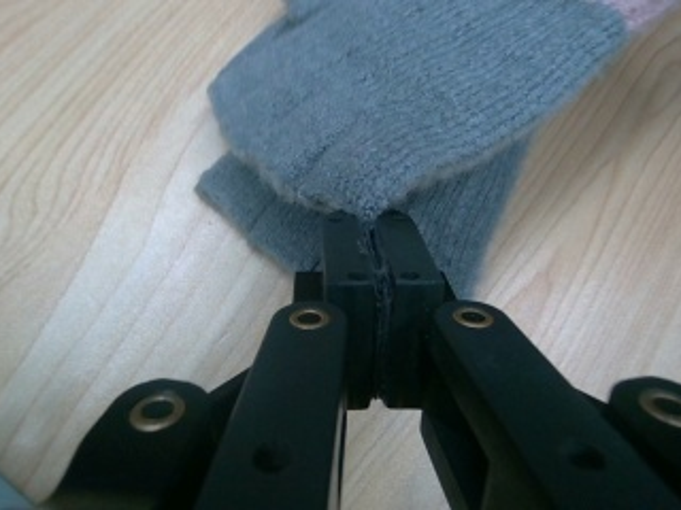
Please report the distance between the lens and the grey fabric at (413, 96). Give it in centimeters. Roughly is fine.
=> 13 centimeters
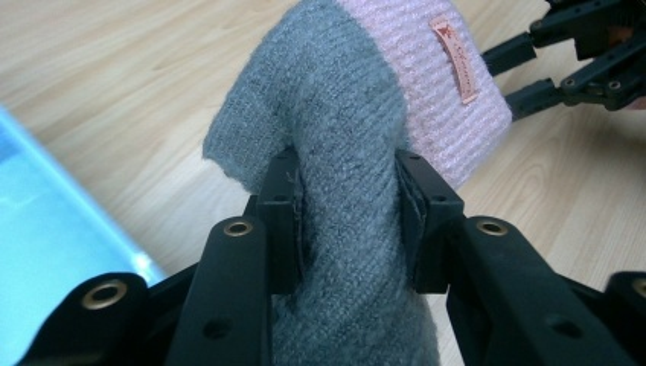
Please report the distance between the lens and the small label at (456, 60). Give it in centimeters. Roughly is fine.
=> 13 centimeters
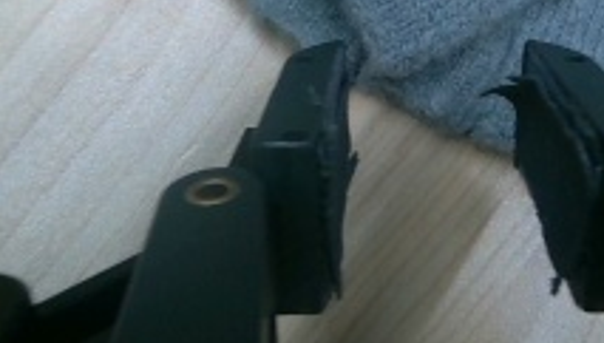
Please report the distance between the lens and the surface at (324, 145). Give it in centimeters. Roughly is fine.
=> 8 centimeters
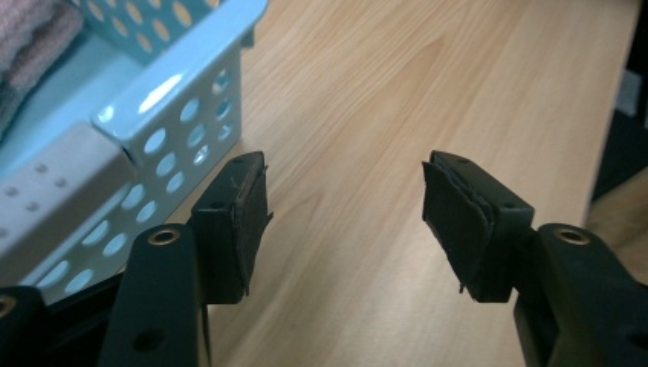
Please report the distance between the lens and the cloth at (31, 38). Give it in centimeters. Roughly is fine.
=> 14 centimeters
